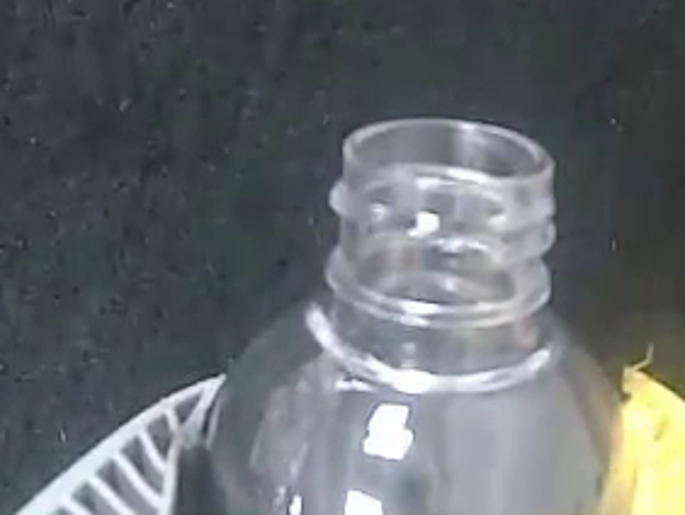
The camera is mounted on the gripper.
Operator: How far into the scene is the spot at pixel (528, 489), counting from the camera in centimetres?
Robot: 10.2 centimeters
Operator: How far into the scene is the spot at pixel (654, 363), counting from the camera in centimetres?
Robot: 19.3 centimeters
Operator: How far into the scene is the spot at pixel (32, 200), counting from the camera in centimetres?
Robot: 19.9 centimeters
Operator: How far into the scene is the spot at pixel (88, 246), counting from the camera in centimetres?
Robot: 19.7 centimeters
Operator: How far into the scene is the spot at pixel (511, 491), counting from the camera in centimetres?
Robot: 10.2 centimeters
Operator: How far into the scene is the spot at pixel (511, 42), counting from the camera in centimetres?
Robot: 20.2 centimeters
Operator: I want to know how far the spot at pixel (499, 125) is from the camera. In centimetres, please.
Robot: 19.9 centimeters
